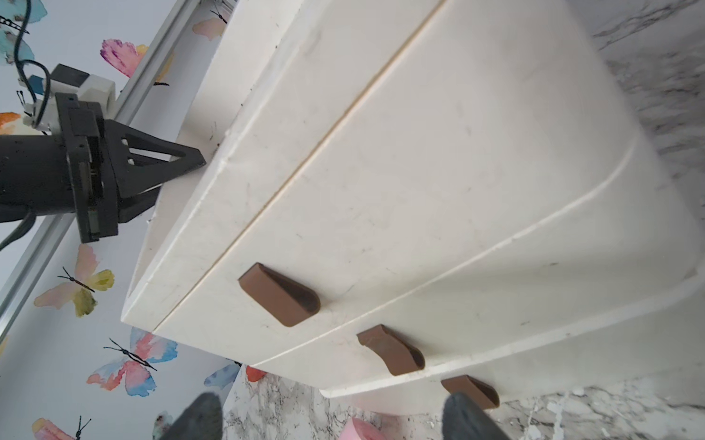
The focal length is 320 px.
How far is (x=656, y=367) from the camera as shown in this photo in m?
0.187

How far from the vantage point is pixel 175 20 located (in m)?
0.567

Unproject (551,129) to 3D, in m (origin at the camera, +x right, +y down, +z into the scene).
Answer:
(0.051, -0.022, 0.089)

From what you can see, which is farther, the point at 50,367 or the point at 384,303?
the point at 50,367

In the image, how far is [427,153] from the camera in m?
0.095

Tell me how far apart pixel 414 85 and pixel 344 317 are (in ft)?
0.388

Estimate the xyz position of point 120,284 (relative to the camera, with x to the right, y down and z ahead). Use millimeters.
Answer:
(-436, 112, 552)

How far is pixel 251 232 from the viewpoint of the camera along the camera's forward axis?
0.122 metres

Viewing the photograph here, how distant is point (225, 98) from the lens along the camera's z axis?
28.1cm

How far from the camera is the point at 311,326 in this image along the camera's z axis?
177 mm

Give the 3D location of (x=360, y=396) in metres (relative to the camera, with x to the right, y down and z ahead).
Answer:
(0.005, 0.132, 0.253)

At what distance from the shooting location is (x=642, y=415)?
192 mm

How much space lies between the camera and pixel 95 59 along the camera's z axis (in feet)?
1.740

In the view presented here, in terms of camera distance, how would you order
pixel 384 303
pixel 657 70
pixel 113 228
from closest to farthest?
pixel 384 303
pixel 113 228
pixel 657 70

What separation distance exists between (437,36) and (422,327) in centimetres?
13.4

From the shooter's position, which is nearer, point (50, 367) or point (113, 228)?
point (113, 228)

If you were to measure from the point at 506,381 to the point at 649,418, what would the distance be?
0.230ft

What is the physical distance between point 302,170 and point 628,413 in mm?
231

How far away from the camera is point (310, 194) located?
0.354ft

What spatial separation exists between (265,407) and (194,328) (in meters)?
0.369

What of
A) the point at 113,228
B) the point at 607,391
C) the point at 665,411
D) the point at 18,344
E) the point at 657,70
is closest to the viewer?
the point at 665,411

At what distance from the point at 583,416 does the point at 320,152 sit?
23.3 centimetres

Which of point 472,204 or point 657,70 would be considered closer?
point 472,204
